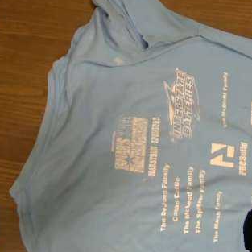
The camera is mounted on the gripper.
* **lens-to-surface at x=141, y=202 distance:** 43 centimetres.
* **distance camera to the T-shirt at x=187, y=138:** 45 centimetres.
* **the T-shirt at x=187, y=138 ↔ the surface at x=235, y=94 distance:** 12 centimetres.
